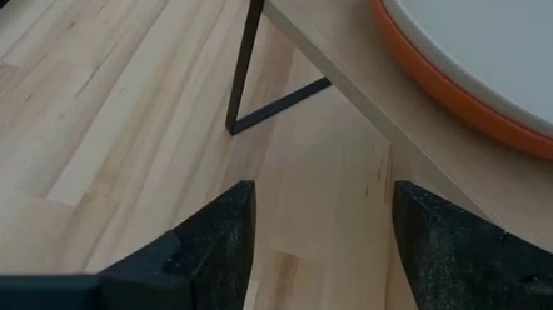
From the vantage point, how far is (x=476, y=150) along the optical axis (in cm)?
19.4

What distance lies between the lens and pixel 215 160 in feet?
1.105

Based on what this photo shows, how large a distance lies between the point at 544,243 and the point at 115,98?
1.058 ft

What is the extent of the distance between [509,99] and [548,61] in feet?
0.295

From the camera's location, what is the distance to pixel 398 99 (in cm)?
20.4

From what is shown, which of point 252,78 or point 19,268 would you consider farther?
point 252,78

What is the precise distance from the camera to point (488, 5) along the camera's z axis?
235mm

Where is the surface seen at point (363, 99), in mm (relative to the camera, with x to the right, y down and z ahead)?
(45, -29, 206)

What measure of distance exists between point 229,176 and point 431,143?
0.180 metres

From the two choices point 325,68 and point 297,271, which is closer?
point 325,68

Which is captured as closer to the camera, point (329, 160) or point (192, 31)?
point (329, 160)

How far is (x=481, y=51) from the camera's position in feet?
0.692

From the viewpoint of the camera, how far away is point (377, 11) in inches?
7.94

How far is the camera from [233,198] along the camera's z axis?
0.094m

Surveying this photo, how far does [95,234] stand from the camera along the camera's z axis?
0.938 feet

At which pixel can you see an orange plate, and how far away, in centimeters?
[477,114], 17.5 centimeters

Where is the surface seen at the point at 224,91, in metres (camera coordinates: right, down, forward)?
(-0.048, -0.059, 0.379)

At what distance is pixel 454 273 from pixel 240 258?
0.043 m
